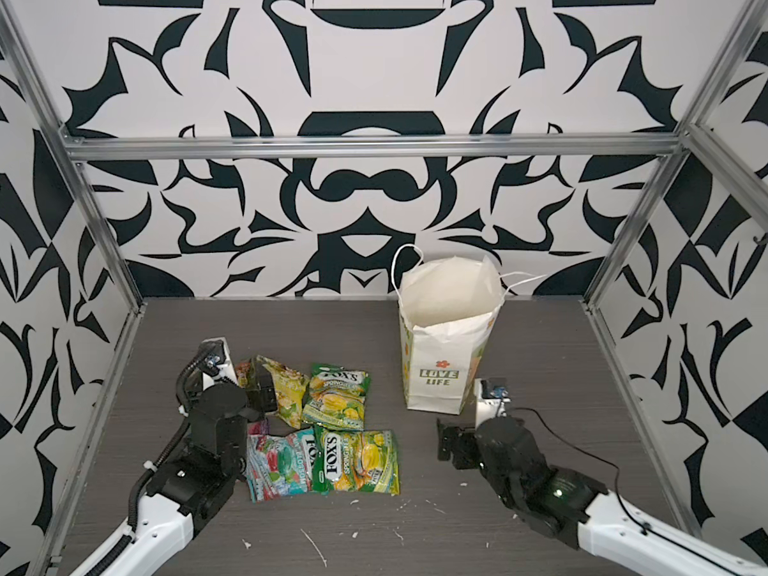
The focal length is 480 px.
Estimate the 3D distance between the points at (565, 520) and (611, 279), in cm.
83.8
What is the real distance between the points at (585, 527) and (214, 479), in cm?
43.4
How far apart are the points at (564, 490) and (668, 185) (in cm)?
77.0
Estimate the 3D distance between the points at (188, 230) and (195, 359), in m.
0.700
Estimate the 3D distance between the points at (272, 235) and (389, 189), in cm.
29.2
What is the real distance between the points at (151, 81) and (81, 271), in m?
0.423
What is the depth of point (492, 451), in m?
0.614
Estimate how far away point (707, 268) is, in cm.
89.6
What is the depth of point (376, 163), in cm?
99.4
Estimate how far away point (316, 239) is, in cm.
115.0
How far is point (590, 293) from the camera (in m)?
1.261
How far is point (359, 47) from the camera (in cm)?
83.0
